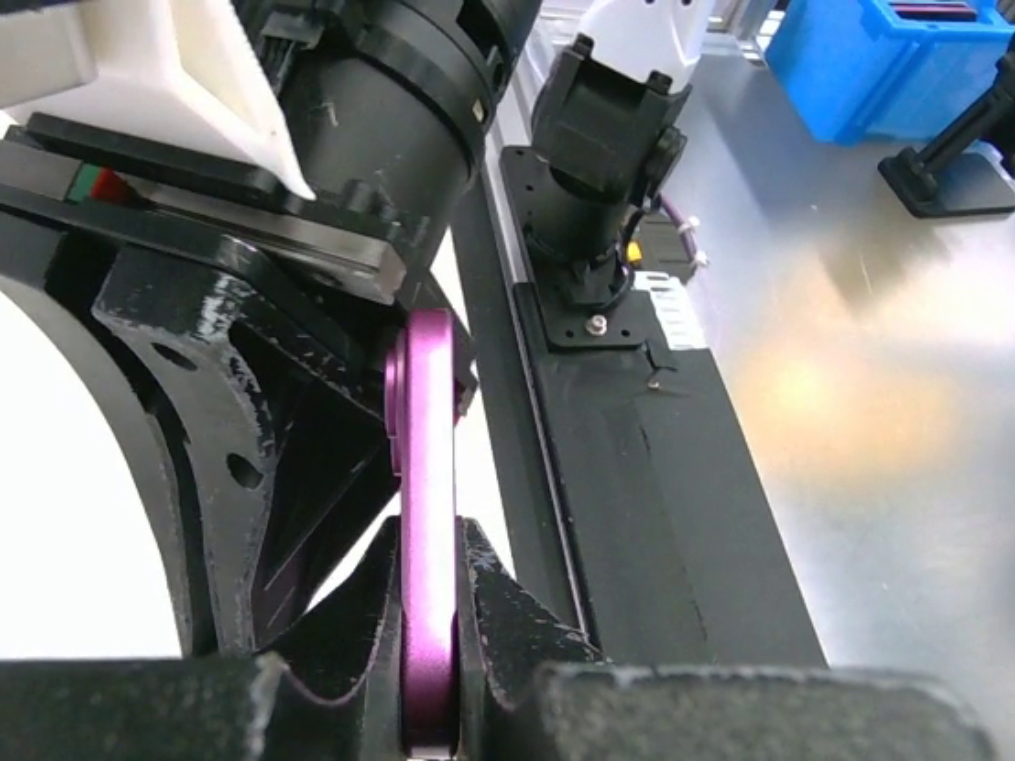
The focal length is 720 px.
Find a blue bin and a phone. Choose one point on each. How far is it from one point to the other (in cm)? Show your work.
Blue bin: pixel (896, 74), depth: about 59.5 cm
Phone: pixel (425, 532), depth: about 10.6 cm
Offset in the image plane: about 50.4 cm
Depth offset = 59.5 - 10.6 = 48.9 cm
Straight-line distance = sqrt(offset in the image plane^2 + depth offset^2) = sqrt(50.4^2 + 48.9^2) = 70.2 cm
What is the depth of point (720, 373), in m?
0.503
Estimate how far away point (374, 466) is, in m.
0.179
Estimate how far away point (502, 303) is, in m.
0.505
